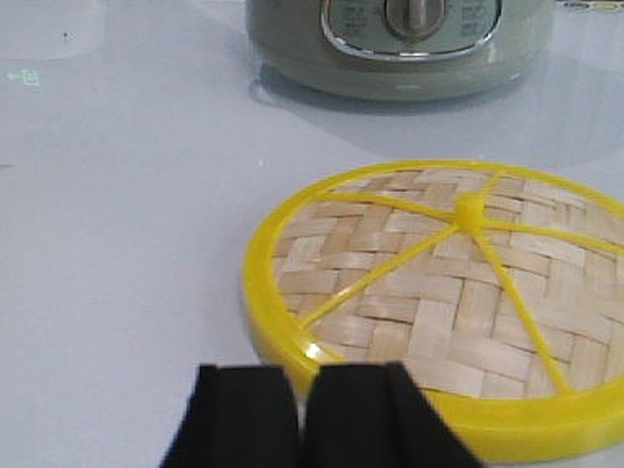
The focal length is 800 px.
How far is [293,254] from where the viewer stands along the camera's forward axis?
400 millimetres

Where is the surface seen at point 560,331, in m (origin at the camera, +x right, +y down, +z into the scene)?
(0.105, 0.041, 0.345)

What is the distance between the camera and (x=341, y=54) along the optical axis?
1.857 feet

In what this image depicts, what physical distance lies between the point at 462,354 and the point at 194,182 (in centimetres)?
23.9

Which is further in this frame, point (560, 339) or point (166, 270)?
point (166, 270)

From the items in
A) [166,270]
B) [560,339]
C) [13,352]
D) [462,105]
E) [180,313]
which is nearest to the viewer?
[560,339]

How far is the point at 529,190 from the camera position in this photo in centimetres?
44.1

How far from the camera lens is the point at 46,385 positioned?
1.166 feet

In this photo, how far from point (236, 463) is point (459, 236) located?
30.6cm

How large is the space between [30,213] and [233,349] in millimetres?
178

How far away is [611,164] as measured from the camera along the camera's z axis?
0.536 m

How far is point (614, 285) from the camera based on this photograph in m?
0.372

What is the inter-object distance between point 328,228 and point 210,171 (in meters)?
0.141

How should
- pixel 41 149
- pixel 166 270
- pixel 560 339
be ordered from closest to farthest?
pixel 560 339, pixel 166 270, pixel 41 149

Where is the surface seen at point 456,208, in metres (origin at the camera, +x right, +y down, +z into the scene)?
(0.071, -0.013, 0.398)

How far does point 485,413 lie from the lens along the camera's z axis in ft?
1.038

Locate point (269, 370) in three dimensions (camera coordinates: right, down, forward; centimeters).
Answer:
(-0.6, 1.9, 11.4)

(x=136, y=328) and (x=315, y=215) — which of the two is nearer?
(x=136, y=328)

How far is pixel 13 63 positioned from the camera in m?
0.684

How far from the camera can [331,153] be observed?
1.798ft

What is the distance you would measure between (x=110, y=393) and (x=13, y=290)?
9.8cm

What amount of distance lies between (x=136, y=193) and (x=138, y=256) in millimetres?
71

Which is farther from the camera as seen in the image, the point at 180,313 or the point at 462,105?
the point at 462,105
